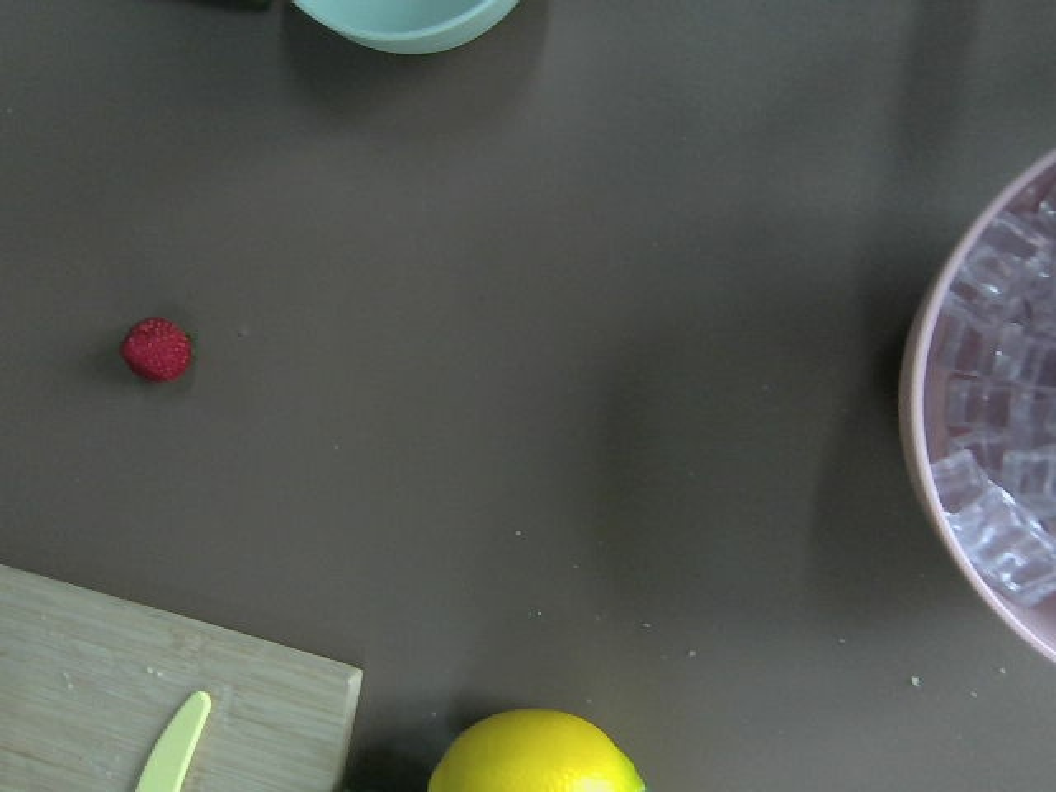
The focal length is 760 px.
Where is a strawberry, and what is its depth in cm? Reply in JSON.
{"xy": [155, 347], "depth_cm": 37.2}
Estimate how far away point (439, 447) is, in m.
0.373
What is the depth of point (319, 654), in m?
0.381
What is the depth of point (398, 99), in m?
0.375
